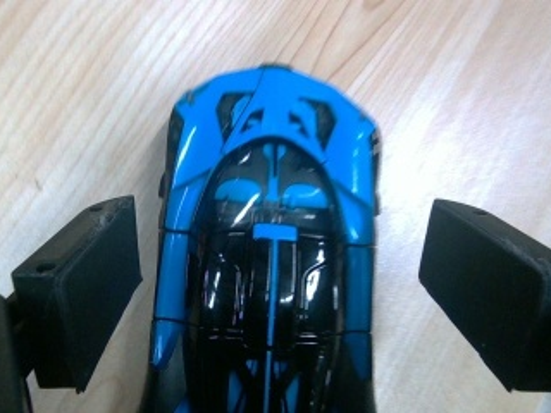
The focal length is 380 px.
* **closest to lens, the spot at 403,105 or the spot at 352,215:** the spot at 352,215
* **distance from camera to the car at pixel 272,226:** 0.102 m
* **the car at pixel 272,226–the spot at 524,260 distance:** 0.056 m
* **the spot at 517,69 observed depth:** 0.162 m
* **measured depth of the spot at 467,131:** 0.153 m
